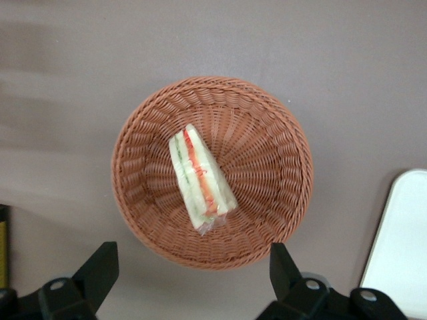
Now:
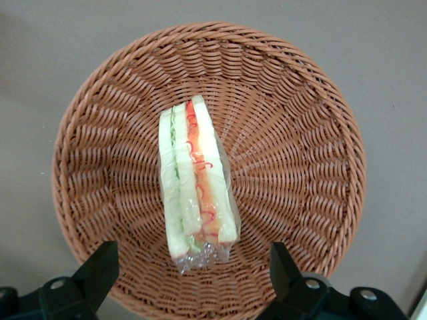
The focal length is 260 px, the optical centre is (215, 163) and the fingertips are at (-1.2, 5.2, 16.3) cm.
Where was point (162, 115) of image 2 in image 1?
[170, 143]
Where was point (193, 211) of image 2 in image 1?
[199, 202]
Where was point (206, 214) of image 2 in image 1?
[208, 201]
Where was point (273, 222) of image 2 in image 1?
[261, 191]
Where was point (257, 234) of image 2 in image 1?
[253, 201]
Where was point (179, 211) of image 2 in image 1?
[193, 203]
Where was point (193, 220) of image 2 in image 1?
[200, 207]
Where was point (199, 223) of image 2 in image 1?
[205, 207]
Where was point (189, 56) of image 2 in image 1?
[176, 101]
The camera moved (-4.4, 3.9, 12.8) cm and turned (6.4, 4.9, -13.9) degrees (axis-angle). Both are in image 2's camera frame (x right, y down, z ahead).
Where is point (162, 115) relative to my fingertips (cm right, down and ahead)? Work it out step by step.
In image 1: (170, 143)
Lens distortion: small
Corrected for the turn = (170, 143) rotated by (-6.4, -4.9, 13.9) degrees = (150, 159)
Parallax in y = 159 - 115 = 44 px
Pixels from centre = 159 - 163 = -4 px
Depth = (focal length * move down - pixels from centre * move ahead) / parallax = (260 * 3.9 - (-4) * 12.8) / 44 = (1014 - (-51.2)) / 44 = 1065.2 / 44 = 24.2 cm
Right of the camera = (x - centre x) * depth / focal length = (162 - 215) * 24.2 / 260 = -4.9 cm
Down from the camera = (y - centre y) * depth / focal length = (115 - 163) * 24.2 / 260 = -4.5 cm
Offset = (right, down, depth) - fingertips = (-4.9, -4.5, 24.2) - (-1.2, 5.2, 16.3) = (-3.7, -9.7, 7.9) cm
Would the fingertips close on that exact spot? no
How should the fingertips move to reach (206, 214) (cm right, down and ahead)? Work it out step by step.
In image 1: (208, 201)
Lens distortion: small
Corrected for the turn = (208, 201) rotated by (-6.4, -4.9, 13.9) degrees = (173, 226)
Parallax in x = 173 - 206 = -33 px
Pixels from centre = 173 - 215 = -42 px
Depth = (focal length * move right - pixels from centre * move ahead) / parallax = (260 * (-4.4) - (-42) * 12.8) / (-33) = (-1144 - (-537.6)) / (-33) = -606.4 / (-33) = 18.4 cm
Right of the camera = (x - centre x) * depth / focal length = (206 - 215) * 18.4 / 260 = -0.6 cm
Down from the camera = (y - centre y) * depth / focal length = (214 - 163) * 18.4 / 260 = 3.6 cm
Offset = (right, down, depth) - fingertips = (-0.6, 3.6, 18.4) - (-1.2, 5.2, 16.3) = (0.6, -1.6, 2.1) cm
Would the fingertips close on that exact spot? no
